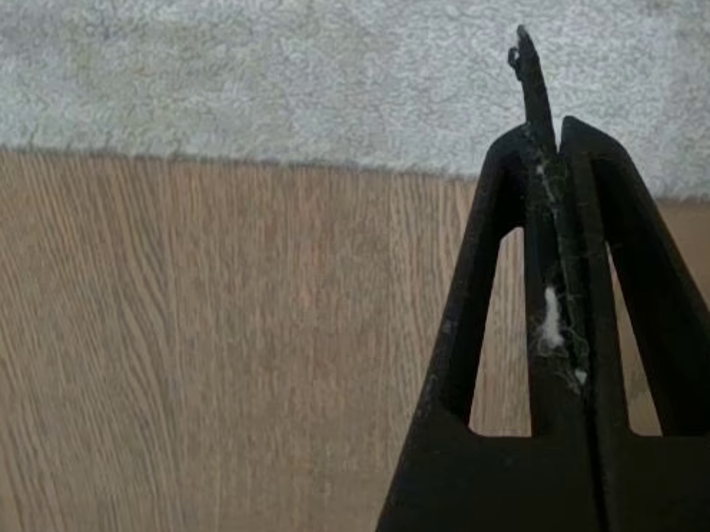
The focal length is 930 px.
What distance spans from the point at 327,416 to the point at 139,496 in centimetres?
14.4

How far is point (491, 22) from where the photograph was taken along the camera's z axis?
17.04 inches

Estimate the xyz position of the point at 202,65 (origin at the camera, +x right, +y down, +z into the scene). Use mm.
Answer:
(-74, -100, 467)

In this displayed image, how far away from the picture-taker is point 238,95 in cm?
47.3

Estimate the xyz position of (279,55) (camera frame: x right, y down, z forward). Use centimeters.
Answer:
(-3.6, -10.4, 45.9)

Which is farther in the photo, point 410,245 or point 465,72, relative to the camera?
point 410,245

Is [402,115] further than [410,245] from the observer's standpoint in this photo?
No

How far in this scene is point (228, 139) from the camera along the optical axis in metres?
0.485

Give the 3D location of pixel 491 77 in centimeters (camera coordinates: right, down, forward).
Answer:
(6.8, -9.2, 44.5)

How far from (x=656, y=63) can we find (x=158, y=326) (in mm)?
319

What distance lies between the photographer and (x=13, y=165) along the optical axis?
522mm

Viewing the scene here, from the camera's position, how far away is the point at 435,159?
0.470 metres

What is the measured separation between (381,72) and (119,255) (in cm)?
18.9

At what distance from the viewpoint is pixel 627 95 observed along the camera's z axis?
1.426 ft

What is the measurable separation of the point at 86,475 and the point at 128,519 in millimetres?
42

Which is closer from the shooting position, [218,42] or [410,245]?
[218,42]

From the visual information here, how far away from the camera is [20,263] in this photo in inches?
21.84

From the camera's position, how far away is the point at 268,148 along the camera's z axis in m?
0.484

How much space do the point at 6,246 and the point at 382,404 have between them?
233 millimetres

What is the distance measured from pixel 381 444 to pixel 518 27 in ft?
0.907

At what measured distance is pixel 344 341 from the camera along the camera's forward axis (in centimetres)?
54.8
